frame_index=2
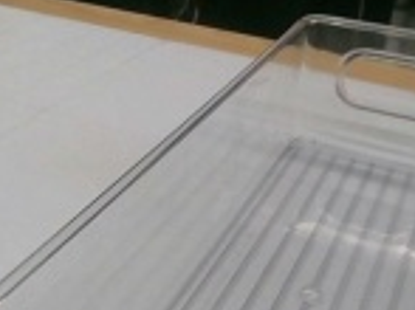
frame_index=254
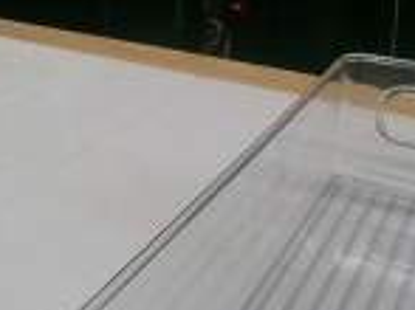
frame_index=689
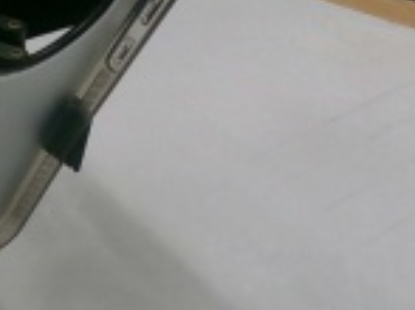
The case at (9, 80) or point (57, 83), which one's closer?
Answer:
Should be the case at (9, 80).
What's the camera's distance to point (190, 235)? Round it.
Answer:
Depth: 30 cm.
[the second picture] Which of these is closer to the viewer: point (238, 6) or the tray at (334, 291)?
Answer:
The nearer one is the tray at (334, 291).
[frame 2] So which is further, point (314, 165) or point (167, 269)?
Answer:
That's point (314, 165).
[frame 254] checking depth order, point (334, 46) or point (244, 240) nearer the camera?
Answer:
It's point (244, 240).
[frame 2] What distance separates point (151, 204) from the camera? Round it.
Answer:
Maybe 20 cm.
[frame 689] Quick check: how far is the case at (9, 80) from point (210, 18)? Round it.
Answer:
I'd say 41 cm.
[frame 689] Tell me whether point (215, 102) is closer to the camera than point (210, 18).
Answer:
Yes.
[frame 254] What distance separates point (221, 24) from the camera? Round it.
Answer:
Maybe 218 cm.
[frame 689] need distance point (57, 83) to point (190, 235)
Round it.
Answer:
Roughly 14 cm.
